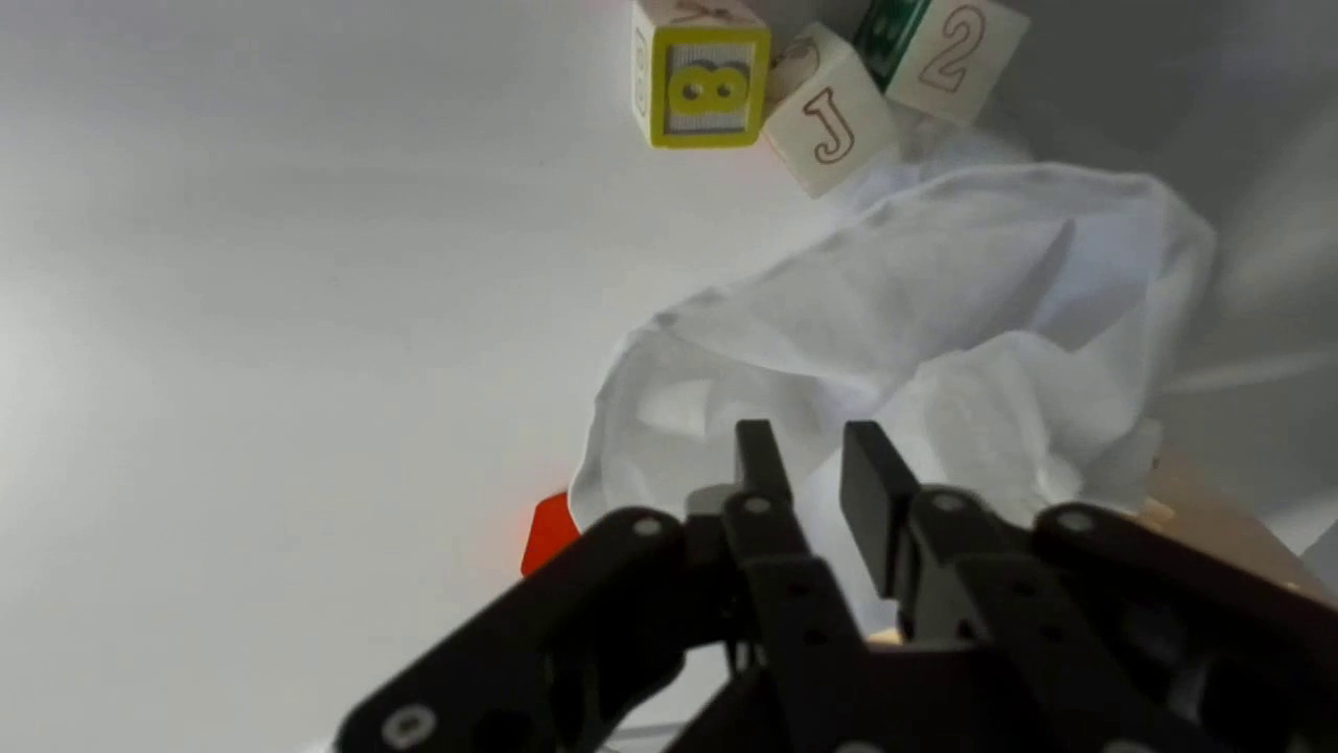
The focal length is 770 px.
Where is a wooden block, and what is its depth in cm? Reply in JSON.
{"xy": [829, 127], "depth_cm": 20.6}
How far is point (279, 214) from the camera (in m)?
0.224
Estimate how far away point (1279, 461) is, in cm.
43.3
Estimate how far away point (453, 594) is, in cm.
34.9
